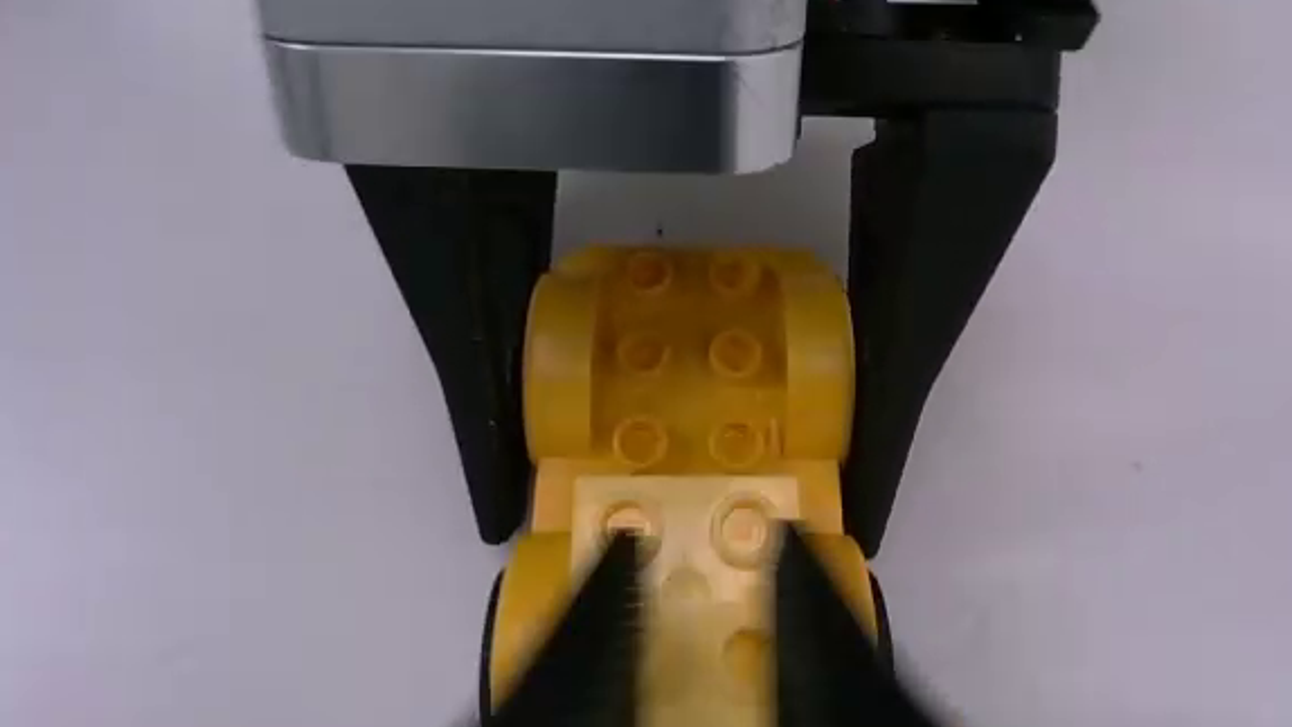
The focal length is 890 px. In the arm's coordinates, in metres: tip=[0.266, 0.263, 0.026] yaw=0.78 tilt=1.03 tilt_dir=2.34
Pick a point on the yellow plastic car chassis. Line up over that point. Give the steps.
Yellow plastic car chassis: pixel (687, 404)
Going straight down, the gripper lands at: (703, 615)
Error right in the picture ≈ -0.003 m
Error up in the picture ≈ 0.033 m
Picture right, in the arm's axes = (cos(yaw), sin(yaw)) = (cos(0.78), sin(0.78)) = (0.711, 0.703)
Picture up, in the arm's axes = (-sin(yaw), cos(yaw)) = (-0.703, 0.711)
Move = error right * picture right + error up * picture up = -0.003 * (0.711, 0.703) + 0.033 * (-0.703, 0.711) = (-0.025, 0.021) m
New position = tip + move = (0.266, 0.263) + (-0.025, 0.021) = (0.241, 0.284) m
Distance to move = sqrt((-0.025)^2 + 0.021^2) = 0.033 m
Lined up to begin with (within 0.02 m)? 0.033 >= 0.02, so no
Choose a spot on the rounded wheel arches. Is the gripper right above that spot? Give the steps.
Rounded wheel arches: pixel (820, 352)
Going straight down, the gripper lands at: (703, 615)
Error right in the picture ≈ 0.018 m
Error up in the picture ≈ 0.038 m
Picture right, in the arm's axes = (cos(yaw), sin(yaw)) = (cos(0.78), sin(0.78)) = (0.711, 0.703)
Picture up, in the arm's axes = (-sin(yaw), cos(yaw)) = (-0.703, 0.711)
Move = error right * picture right + error up * picture up = 0.018 * (0.711, 0.703) + 0.038 * (-0.703, 0.711) = (-0.014, 0.040) m
New position = tip + move = (0.266, 0.263) + (-0.014, 0.040) = (0.252, 0.303) m
Distance to move = sqrt((-0.014)^2 + 0.040^2) = 0.042 m
Lined up (within 0.02 m)? 0.042 >= 0.02, so no
